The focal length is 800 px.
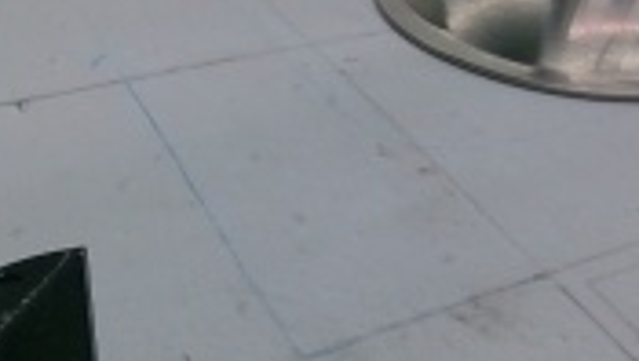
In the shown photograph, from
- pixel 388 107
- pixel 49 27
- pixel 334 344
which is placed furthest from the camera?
pixel 49 27

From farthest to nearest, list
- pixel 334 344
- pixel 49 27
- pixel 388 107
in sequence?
pixel 49 27
pixel 388 107
pixel 334 344

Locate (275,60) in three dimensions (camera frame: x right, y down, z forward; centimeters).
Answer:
(-1.5, -3.9, 26.6)

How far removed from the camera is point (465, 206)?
0.675ft

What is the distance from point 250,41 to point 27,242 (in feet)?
0.386

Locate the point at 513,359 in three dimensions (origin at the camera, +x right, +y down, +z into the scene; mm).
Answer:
(40, 38, 163)

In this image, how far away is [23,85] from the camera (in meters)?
0.246

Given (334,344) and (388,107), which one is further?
(388,107)

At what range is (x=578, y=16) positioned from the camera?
28.3 centimetres

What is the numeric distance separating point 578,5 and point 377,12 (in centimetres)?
7.1

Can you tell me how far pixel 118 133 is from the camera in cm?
22.7

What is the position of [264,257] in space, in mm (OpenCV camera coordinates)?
(-13, 18, 186)

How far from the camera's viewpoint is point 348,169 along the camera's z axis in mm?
217

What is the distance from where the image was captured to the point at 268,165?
8.52 inches

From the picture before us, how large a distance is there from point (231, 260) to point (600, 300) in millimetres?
85

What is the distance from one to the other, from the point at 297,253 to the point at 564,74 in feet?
0.395

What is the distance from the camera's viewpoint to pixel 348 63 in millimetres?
266

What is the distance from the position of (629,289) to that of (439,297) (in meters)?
0.045

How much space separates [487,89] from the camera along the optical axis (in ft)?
0.841

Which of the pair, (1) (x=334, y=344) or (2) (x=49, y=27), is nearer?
(1) (x=334, y=344)

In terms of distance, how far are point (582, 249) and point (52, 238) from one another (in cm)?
12.8

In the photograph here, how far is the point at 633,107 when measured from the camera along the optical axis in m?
0.250
